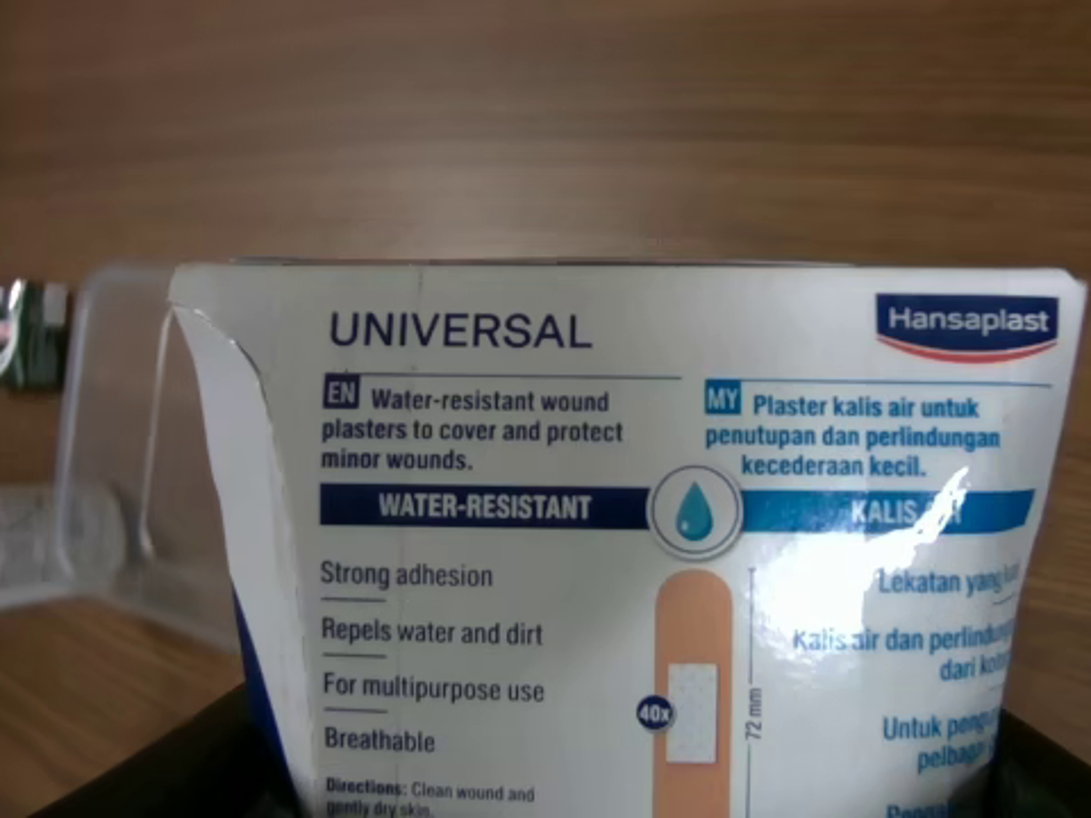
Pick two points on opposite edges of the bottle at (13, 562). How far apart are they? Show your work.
Physical size ≈ 6.1 cm
Opposite edges: (10, 487), (16, 605)
Apparent size = √((16 - 10)² + (605 - 487)²) = 118 px
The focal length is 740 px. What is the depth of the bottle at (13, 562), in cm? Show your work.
Depth = focal length × physical size / apparent size = 740 × 6.1 / 118 = 38.3 cm
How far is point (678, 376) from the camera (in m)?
0.064
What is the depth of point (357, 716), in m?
0.066
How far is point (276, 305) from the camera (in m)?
0.064
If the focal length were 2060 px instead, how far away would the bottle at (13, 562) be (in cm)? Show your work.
Depth = focal length × physical size / apparent size = 2060 × 6.1 / 118 = 106.5 cm
